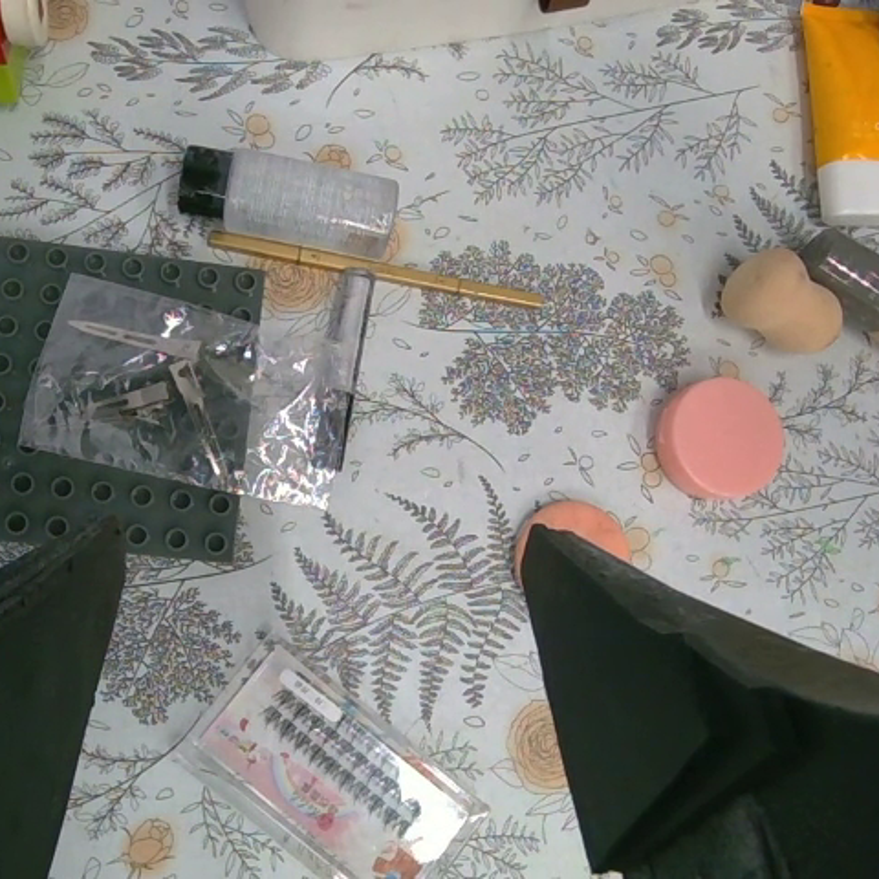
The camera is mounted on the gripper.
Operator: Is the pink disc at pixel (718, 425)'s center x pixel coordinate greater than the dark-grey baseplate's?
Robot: Yes.
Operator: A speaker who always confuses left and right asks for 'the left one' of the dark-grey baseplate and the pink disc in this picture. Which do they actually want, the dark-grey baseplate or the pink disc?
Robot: The pink disc.
